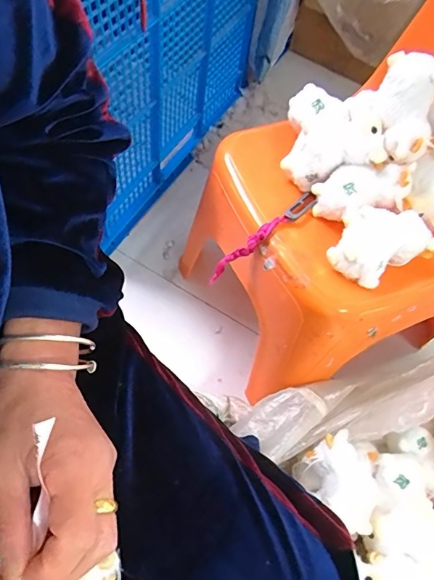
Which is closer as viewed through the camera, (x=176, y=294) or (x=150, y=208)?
(x=176, y=294)

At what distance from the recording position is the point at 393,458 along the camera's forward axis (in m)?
0.605

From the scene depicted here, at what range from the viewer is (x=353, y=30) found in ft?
3.322

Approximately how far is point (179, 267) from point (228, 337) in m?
0.174

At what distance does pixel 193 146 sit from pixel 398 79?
0.549 metres

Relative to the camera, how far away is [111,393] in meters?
0.315

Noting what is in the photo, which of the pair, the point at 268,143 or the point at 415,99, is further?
the point at 268,143

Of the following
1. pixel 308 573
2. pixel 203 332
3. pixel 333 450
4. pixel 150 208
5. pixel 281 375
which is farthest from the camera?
pixel 150 208

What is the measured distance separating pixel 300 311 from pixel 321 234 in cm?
10.9

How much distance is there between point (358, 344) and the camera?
1.875 ft

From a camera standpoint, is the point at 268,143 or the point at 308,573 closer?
the point at 308,573

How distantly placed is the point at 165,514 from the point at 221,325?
55.0 centimetres

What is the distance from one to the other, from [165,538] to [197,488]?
3.7 centimetres

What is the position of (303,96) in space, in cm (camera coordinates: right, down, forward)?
(11.7, -26.4, 60.4)

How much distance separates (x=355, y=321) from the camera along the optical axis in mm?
516

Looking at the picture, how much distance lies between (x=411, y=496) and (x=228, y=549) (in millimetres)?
400

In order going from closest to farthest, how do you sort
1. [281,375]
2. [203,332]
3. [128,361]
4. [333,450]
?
[128,361], [333,450], [281,375], [203,332]

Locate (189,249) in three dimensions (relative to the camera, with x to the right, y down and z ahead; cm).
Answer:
(-5.2, -7.6, 81.9)

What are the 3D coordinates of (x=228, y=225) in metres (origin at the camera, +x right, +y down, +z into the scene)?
(0.015, -0.089, 0.603)

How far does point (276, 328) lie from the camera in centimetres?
59.0

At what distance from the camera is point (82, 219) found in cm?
31.9

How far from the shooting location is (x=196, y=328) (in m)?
0.824

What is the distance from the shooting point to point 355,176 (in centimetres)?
55.8
